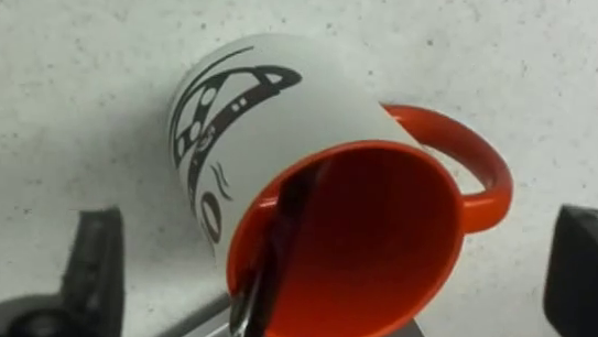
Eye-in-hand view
What's the distance to the surface at 564,17 from the camera position (cm)?
about 37.8 cm
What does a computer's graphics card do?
It processes and produces the images shown on the screen.
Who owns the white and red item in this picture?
Can't tell from the photo.
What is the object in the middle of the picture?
It is a white mug with a red inside and a red handle.
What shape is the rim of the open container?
Round
